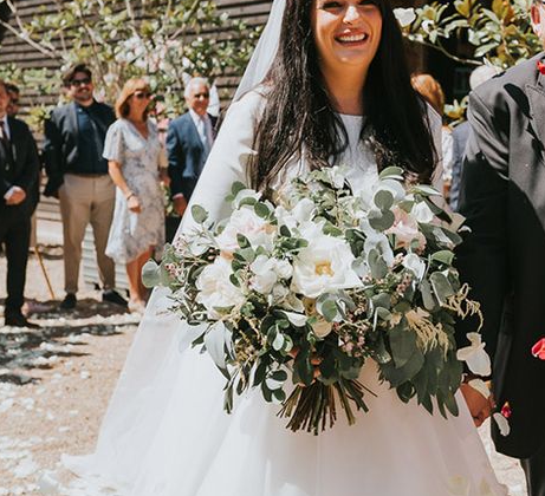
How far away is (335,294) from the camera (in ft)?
7.60

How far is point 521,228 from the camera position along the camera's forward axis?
2.79 metres

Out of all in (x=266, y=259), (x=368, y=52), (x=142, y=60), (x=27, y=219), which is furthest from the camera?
(x=142, y=60)

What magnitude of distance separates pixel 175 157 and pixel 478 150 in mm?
6456

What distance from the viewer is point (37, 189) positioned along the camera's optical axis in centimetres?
929

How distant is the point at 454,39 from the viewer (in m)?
11.0

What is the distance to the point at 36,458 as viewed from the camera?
5.46 meters

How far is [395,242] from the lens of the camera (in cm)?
243

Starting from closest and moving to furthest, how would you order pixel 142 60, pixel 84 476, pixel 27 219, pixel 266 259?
pixel 266 259 → pixel 84 476 → pixel 27 219 → pixel 142 60

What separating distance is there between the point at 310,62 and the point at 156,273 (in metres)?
0.83

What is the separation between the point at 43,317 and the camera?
954cm

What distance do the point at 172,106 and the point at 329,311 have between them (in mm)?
8785

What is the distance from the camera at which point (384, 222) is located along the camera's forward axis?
2.42m

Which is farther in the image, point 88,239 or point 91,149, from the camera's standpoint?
point 88,239

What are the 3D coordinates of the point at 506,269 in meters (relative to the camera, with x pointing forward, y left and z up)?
(2.86, -0.70, -0.07)

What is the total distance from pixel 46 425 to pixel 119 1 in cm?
854

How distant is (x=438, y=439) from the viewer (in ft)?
8.71

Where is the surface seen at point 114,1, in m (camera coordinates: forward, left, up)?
(11.38, 1.91, 2.97)

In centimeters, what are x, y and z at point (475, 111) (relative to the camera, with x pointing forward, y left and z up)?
(292, -63, 42)

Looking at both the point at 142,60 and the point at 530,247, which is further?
the point at 142,60

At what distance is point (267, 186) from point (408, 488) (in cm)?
93

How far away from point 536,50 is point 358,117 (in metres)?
3.09
